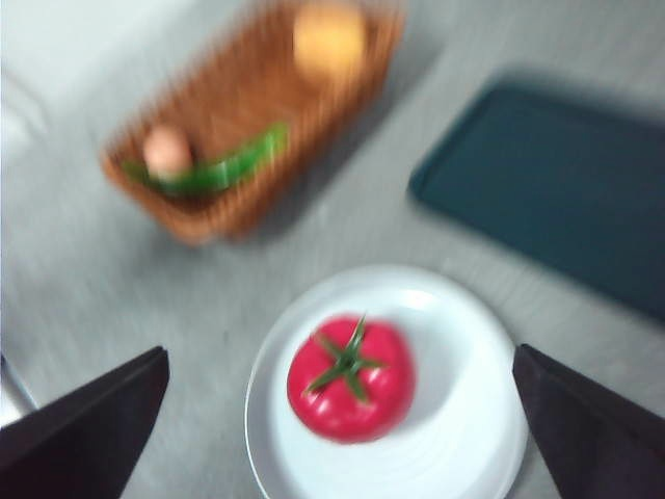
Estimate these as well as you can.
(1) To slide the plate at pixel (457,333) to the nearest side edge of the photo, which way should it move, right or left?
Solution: right
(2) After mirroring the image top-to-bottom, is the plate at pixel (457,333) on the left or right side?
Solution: right
